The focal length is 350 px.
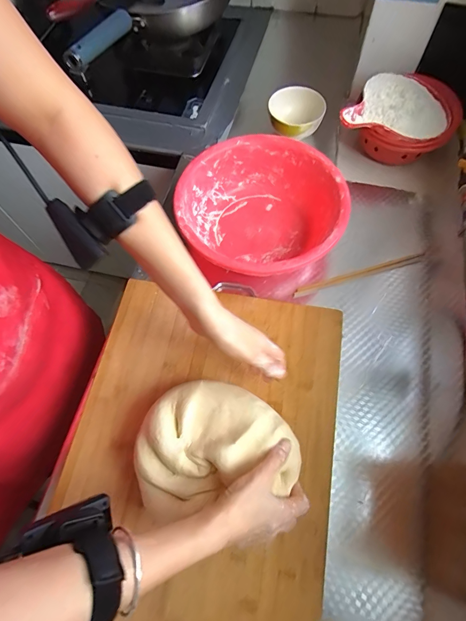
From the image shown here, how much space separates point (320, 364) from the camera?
1.674ft

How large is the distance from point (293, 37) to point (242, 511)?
3.910 ft

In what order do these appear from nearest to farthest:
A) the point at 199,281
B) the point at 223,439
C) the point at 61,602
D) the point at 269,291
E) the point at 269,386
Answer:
the point at 61,602 < the point at 199,281 < the point at 223,439 < the point at 269,386 < the point at 269,291

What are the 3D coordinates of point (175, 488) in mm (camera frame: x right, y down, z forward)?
(-64, 200, 397)

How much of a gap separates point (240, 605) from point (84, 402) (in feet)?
1.058

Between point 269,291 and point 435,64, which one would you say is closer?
point 269,291

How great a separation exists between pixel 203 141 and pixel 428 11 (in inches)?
18.48

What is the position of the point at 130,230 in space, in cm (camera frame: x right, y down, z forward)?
(-9.5, -7.4, 32.6)

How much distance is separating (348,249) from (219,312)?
0.365 metres

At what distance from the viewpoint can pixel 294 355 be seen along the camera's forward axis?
514 mm

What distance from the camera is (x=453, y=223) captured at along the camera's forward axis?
68.0 centimetres

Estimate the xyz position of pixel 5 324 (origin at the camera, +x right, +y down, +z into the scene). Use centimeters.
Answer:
(-25.7, 1.6, 40.1)

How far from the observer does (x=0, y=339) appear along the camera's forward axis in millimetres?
403

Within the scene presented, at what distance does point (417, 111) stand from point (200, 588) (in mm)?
820

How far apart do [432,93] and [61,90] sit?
71.2 centimetres

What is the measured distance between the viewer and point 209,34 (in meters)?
0.829

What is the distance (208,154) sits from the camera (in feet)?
1.940

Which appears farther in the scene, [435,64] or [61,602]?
[435,64]

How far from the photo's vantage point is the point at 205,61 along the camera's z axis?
840 mm

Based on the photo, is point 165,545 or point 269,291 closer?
point 165,545

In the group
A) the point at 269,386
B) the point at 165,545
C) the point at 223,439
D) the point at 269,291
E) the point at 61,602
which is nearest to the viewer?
the point at 61,602

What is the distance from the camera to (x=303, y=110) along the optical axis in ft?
2.339

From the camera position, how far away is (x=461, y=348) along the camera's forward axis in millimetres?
542
